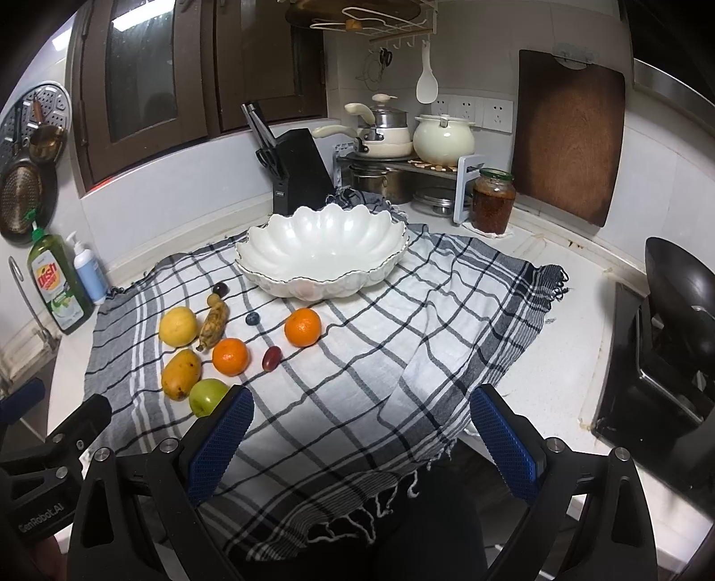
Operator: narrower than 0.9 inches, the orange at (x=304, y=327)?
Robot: no
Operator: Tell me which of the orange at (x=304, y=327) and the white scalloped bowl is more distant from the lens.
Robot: It's the white scalloped bowl.
